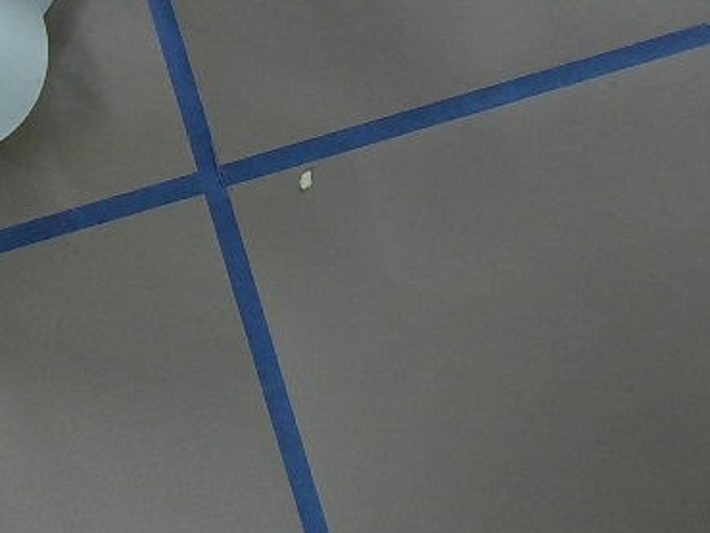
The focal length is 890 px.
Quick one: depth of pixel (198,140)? 39.1 cm
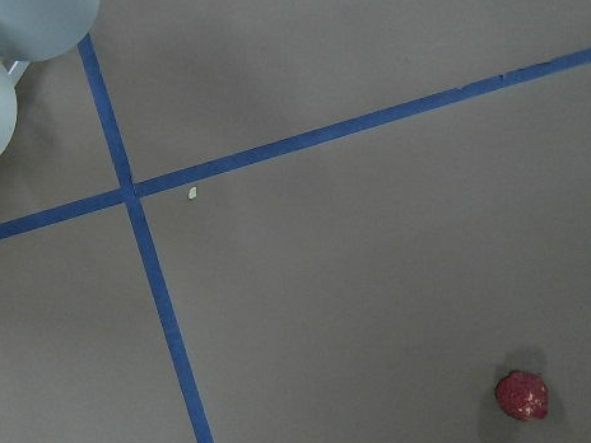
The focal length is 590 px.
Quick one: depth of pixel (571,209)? 42.0 cm
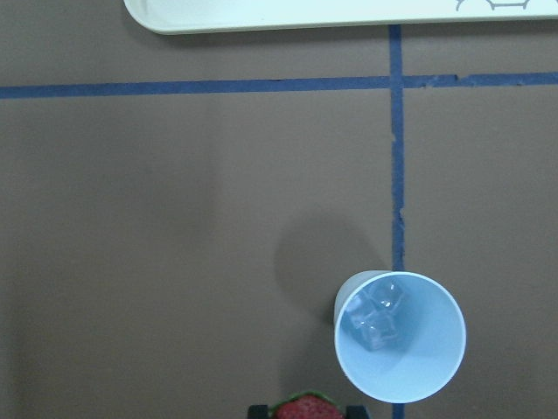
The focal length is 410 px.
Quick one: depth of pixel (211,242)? 32.4 cm
